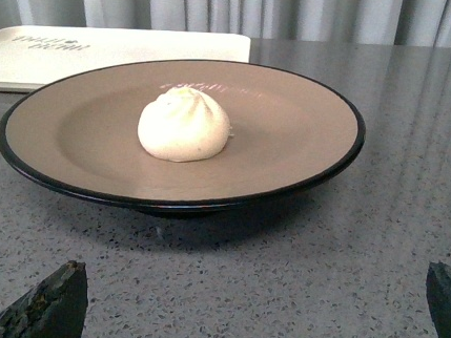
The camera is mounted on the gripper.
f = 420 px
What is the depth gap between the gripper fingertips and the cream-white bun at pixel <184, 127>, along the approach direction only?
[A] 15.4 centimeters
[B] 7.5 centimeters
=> A
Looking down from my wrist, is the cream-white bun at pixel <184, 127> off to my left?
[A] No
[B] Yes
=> B
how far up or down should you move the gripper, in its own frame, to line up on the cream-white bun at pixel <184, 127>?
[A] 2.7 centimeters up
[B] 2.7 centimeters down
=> B
